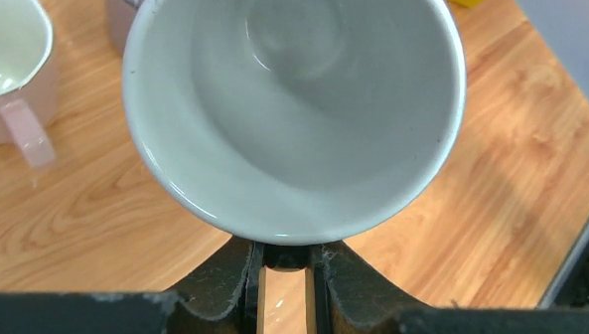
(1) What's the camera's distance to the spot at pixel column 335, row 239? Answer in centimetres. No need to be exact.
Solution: 10 centimetres
